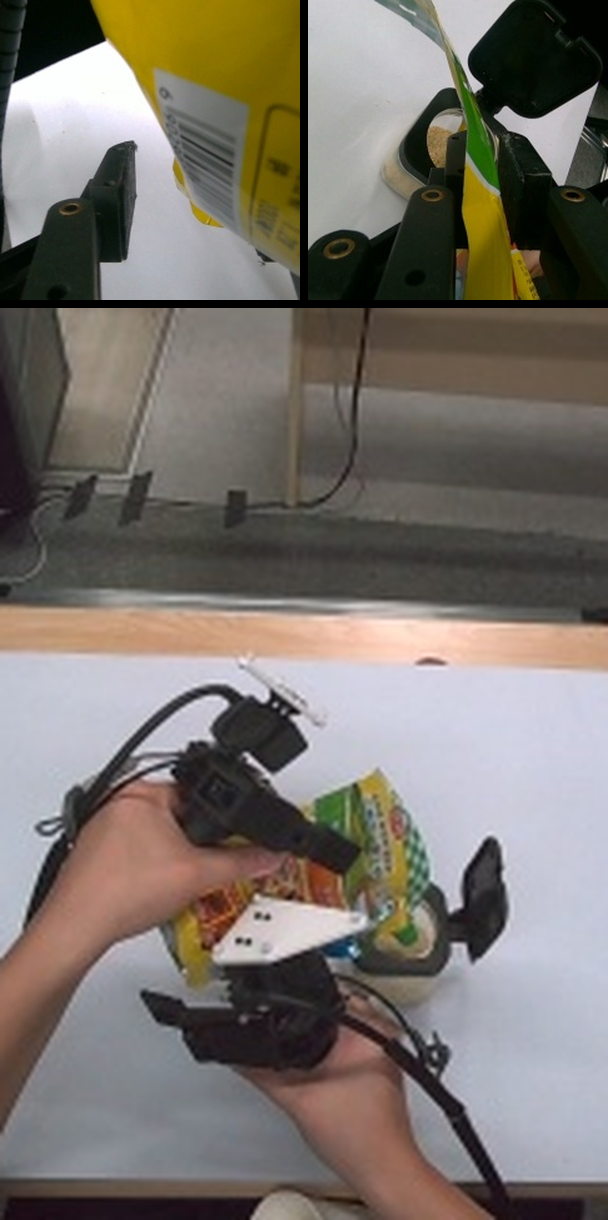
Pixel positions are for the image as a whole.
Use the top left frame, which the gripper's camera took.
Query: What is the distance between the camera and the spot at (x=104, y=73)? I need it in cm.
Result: Somewhere near 32.3cm.
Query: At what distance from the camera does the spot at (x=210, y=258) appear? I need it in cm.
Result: Approximately 16.0cm.
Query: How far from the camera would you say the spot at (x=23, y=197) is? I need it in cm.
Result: Depth: 22.8cm.
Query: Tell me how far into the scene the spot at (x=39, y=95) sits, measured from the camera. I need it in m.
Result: Looks like 0.325m.
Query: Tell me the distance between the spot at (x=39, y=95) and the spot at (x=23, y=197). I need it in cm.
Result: It's about 14.4cm.
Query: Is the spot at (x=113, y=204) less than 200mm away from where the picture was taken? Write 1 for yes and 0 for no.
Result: 1
